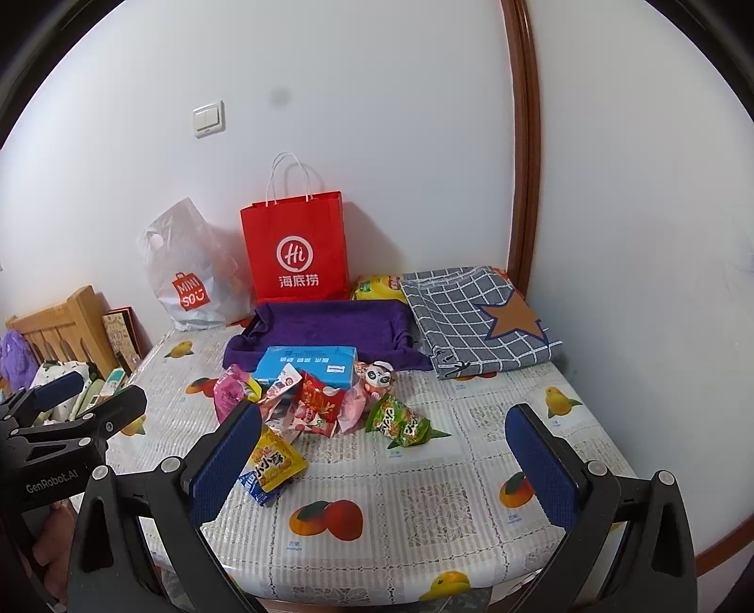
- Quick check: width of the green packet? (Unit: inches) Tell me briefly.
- Looks like 1.9 inches.
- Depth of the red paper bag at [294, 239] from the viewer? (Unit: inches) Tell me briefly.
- 23.3 inches from the camera.
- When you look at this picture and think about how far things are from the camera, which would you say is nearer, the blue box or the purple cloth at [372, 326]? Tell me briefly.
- Should be the blue box.
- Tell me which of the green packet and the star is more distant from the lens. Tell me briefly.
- The star is further.
